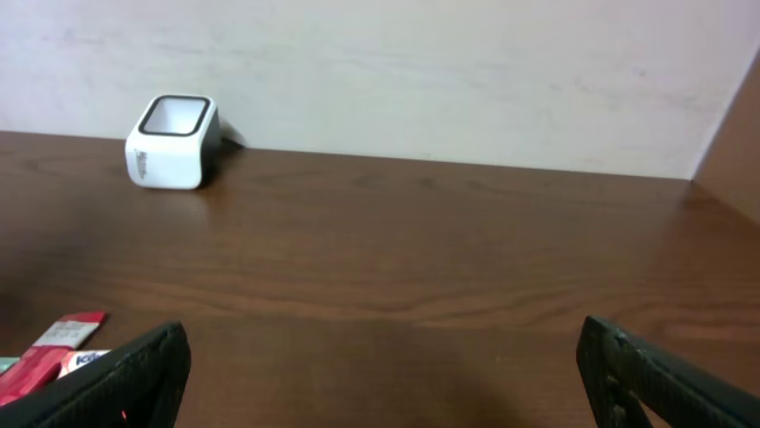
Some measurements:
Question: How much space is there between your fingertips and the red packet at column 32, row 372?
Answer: 27.7 cm, roughly.

